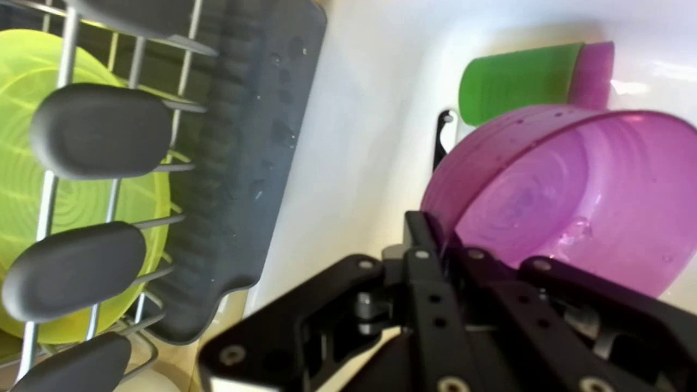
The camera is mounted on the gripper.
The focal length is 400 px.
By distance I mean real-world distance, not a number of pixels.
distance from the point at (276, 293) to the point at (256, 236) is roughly 90 millimetres
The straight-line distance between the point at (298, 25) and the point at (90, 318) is 199 millimetres.
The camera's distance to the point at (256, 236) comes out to 255 millimetres.
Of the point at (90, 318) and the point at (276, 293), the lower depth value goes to the point at (90, 318).
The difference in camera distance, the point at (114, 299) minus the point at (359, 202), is -150 millimetres.
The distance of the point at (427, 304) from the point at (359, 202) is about 284 millimetres.
